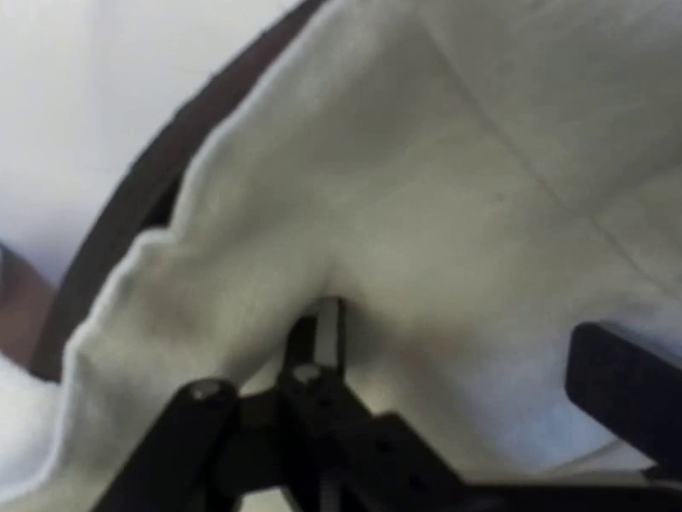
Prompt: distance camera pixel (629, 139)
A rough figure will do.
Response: That's 12 centimeters.

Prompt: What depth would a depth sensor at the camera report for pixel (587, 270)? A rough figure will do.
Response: 14 centimeters.

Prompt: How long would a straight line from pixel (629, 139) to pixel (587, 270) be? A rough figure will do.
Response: Just about 3 centimeters.

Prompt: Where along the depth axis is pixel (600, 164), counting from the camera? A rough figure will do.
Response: Somewhere near 13 centimeters.

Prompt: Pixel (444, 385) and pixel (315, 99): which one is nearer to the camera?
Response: It's pixel (315, 99).

